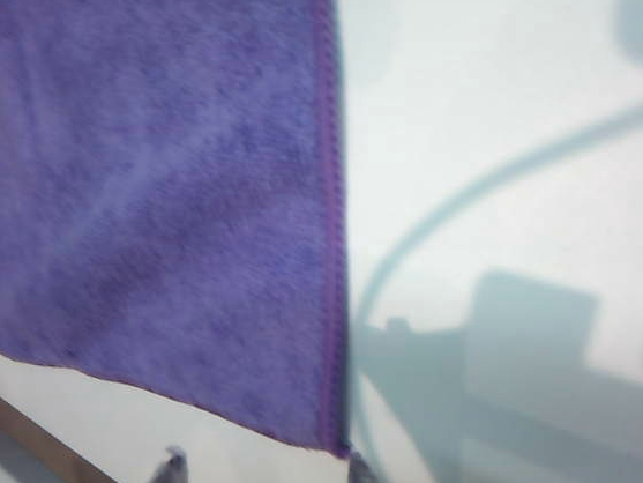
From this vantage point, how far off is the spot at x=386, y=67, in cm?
It's about 12.1 cm away.
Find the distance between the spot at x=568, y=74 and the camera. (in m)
Approximately 0.100 m.
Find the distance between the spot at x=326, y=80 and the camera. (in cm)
About 13.1 cm from the camera.
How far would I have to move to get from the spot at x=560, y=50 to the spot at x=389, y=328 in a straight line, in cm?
roughly 7.2 cm
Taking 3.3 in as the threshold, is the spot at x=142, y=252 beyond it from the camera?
yes
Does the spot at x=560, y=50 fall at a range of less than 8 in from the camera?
yes
